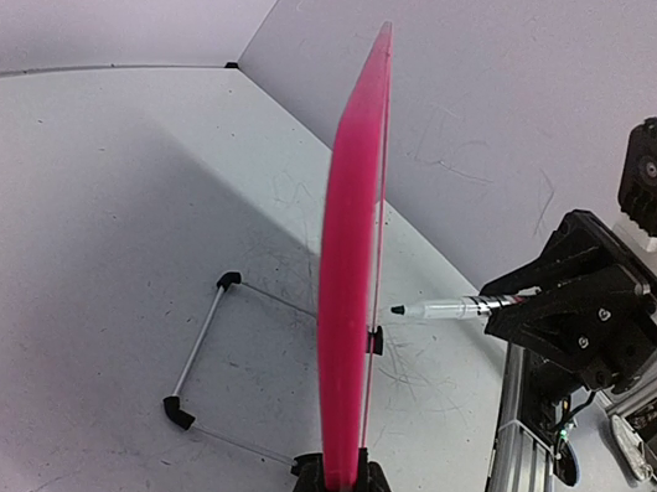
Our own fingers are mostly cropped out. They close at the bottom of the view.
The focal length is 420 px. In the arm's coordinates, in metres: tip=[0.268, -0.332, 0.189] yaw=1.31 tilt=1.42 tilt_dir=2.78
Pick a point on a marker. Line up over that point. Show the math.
Marker: at (467, 307)
Where the gripper would land: below the image
Gap right in the image ≈ 0.059 m
Gap up in the image ≈ 0.090 m
Image right, in the arm's axes = (cos(yaw), sin(yaw)) = (cos(1.31), sin(1.31)) = (0.258, 0.966)
Image up, in the arm's axes = (-sin(yaw), cos(yaw)) = (-0.966, 0.258)
Move = gap right * image right + gap up * image up = 0.059 * (0.258, 0.966) + 0.090 * (-0.966, 0.258) = (-0.072, 0.080) m
New position = tip + move = (0.268, -0.332) + (-0.072, 0.080) = (0.196, -0.252) m
Distance to move = sqrt((-0.072)^2 + 0.080^2) = 0.108 m
Lined up before moving (within 0.02 m)? 0.108 >= 0.02, so no
